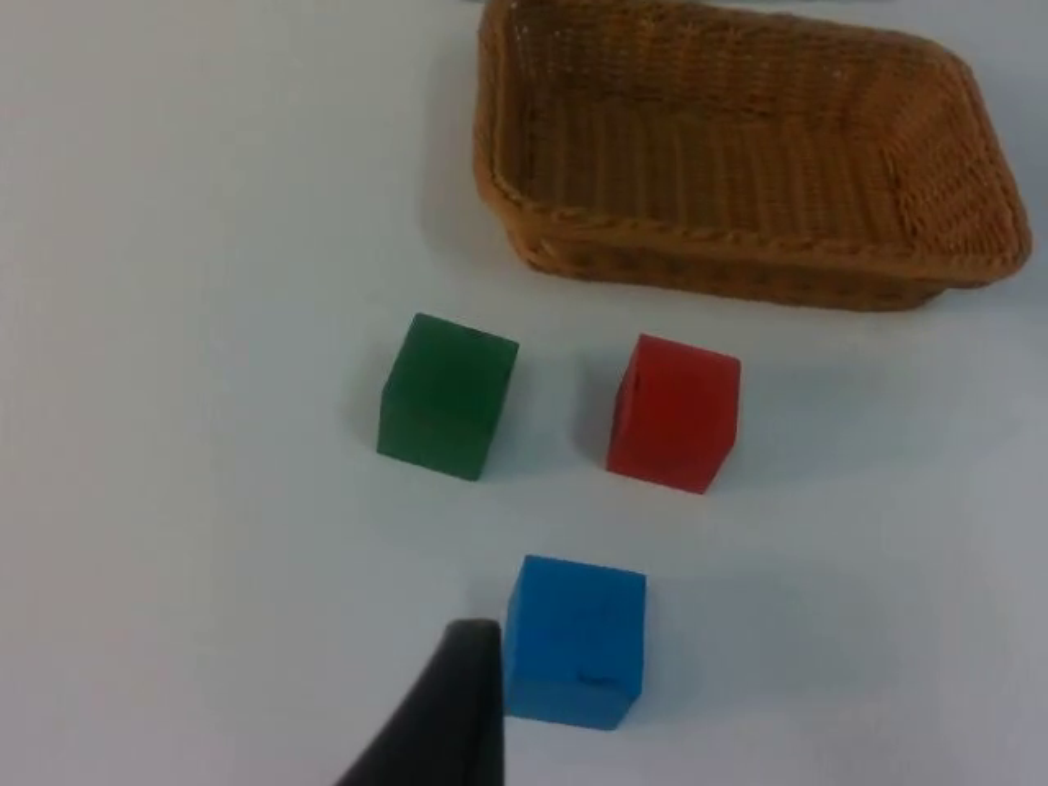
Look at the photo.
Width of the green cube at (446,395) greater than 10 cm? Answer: no
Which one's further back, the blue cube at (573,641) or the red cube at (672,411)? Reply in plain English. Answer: Checking the blue cube at (573,641) against the red cube at (672,411), the farther from the camera turns out to be the red cube.
